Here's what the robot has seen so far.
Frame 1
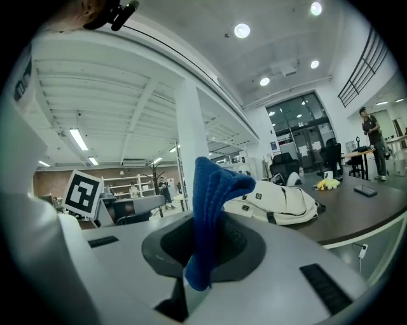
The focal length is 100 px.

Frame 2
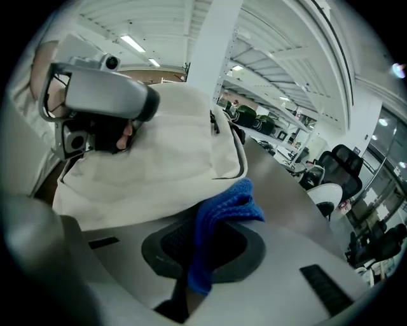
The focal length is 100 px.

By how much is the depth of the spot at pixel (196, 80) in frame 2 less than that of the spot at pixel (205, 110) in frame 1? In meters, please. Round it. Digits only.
1.7

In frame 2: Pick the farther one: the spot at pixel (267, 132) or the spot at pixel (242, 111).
spot at pixel (267, 132)

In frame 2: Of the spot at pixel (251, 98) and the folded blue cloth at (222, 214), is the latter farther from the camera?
no

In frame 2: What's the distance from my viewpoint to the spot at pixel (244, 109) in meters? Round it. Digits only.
1.0

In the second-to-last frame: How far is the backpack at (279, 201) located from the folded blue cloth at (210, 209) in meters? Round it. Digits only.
0.5

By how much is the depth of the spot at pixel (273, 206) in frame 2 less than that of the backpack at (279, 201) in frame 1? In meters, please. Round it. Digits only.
0.2

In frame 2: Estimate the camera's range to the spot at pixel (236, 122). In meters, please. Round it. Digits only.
1.1

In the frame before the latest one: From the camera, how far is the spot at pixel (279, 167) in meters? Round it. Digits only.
1.4

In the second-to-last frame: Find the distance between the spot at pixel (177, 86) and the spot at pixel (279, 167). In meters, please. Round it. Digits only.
2.1

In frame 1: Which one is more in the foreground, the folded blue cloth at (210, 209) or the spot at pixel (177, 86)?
folded blue cloth at (210, 209)

